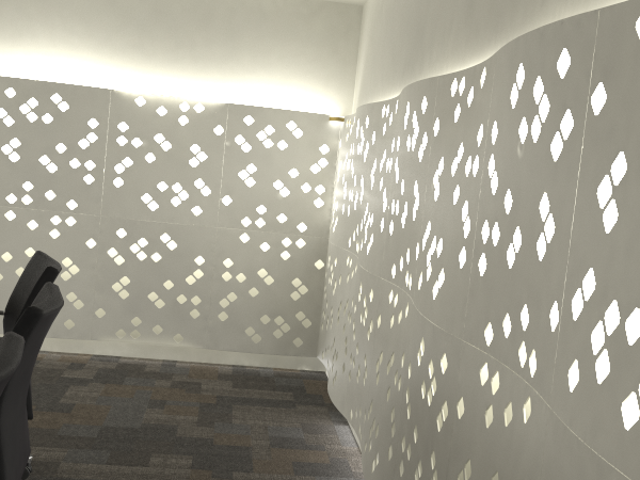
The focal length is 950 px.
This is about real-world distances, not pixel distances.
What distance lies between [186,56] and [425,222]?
2779 mm

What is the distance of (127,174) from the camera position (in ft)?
16.3

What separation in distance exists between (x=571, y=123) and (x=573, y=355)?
53 centimetres

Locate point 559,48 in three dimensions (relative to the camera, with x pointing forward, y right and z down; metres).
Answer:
(1.63, 0.42, -0.33)

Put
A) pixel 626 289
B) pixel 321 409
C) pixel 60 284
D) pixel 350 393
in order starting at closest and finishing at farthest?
pixel 626 289, pixel 350 393, pixel 321 409, pixel 60 284

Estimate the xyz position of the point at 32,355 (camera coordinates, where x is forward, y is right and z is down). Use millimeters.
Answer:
(2154, -641, 260)

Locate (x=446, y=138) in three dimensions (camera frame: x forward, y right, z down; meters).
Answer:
(2.54, 0.34, -0.27)

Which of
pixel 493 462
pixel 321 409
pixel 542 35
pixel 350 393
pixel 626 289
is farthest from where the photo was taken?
pixel 321 409

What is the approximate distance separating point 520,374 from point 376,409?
1.41m

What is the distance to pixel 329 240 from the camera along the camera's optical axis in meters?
4.92

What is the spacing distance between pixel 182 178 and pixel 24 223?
837mm

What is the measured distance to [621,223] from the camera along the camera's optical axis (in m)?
1.33

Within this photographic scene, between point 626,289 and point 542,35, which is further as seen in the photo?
point 542,35

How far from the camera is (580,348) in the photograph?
1.41 metres

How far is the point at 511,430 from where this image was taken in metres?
1.77

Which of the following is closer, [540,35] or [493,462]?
[540,35]

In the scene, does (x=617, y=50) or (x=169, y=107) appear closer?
(x=617, y=50)

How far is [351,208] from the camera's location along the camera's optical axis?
434 cm

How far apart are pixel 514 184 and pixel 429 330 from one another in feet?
2.13

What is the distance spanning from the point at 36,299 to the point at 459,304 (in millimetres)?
1048

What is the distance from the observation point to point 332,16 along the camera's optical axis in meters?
5.14

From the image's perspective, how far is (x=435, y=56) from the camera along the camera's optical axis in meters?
3.09

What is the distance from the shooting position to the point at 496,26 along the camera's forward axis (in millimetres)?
2376
